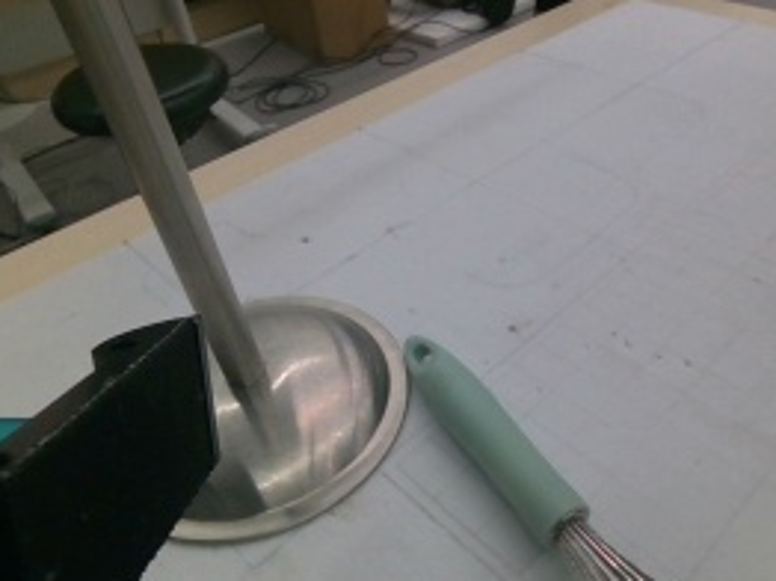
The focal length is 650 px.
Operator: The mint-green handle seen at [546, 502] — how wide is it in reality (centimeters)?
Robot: 2.3 cm
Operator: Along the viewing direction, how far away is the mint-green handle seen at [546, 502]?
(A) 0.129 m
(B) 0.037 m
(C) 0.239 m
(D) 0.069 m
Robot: C
